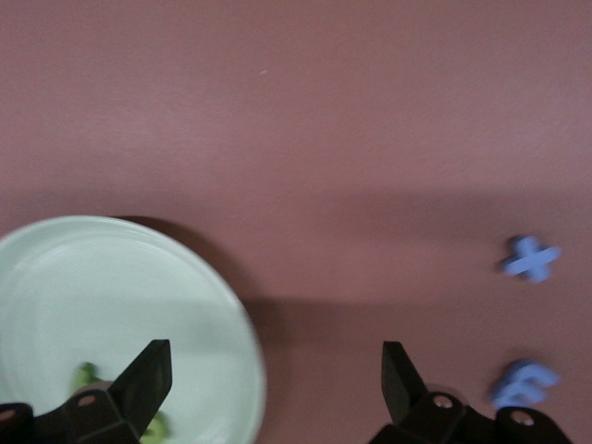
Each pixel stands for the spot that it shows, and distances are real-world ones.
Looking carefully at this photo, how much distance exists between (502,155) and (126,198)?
0.766ft

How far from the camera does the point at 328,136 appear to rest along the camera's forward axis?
0.215 metres

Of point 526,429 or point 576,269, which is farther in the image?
point 576,269

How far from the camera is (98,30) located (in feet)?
0.694

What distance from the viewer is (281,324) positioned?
23.4 cm

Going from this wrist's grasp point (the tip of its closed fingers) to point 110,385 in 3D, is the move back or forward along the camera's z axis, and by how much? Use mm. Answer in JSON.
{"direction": "back", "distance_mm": 48}

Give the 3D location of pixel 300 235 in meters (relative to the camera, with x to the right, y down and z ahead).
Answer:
(0.001, 0.006, 0.225)

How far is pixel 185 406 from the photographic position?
0.242m

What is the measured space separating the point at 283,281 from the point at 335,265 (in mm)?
35

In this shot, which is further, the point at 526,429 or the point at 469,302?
the point at 469,302

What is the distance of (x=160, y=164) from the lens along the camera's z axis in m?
0.222

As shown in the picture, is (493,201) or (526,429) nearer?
(526,429)

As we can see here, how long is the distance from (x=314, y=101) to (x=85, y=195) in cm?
15.7

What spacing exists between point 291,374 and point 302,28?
216 millimetres

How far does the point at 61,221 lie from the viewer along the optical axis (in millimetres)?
202

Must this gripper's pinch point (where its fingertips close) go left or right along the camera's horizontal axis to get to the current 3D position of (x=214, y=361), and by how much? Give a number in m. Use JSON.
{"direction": "left", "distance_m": 0.045}

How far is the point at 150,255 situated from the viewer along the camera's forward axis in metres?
0.226

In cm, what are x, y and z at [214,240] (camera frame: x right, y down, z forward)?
(-5.4, 1.0, 22.8)

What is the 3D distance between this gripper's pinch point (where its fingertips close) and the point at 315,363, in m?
0.081

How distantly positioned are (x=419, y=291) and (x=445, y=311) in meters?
0.022

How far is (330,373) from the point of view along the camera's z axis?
0.238 meters

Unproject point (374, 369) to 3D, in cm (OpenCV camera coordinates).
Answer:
(5.0, 9.5, 23.7)

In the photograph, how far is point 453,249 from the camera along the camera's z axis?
22.3 cm

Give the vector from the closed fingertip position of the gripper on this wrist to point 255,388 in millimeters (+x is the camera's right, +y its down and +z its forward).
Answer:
(-15, 35, 49)

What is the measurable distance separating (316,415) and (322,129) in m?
0.189
